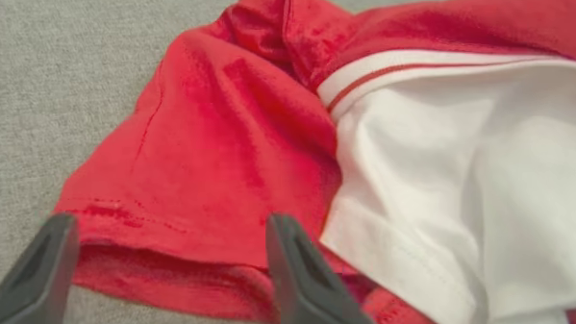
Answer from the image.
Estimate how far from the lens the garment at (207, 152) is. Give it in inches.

6.6 in.

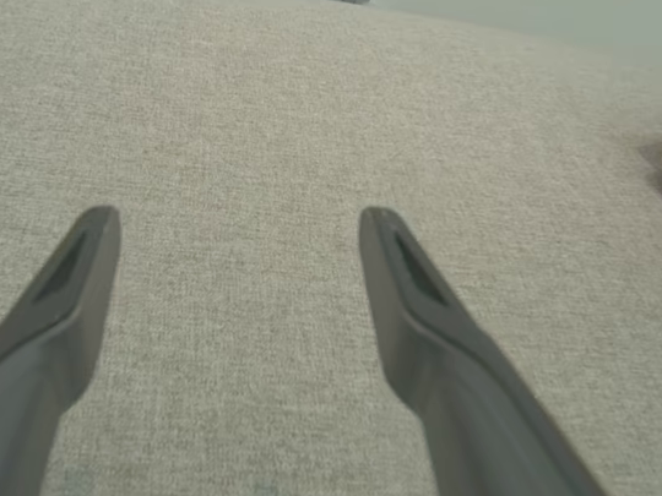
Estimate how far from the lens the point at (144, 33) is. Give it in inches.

11.4 in.

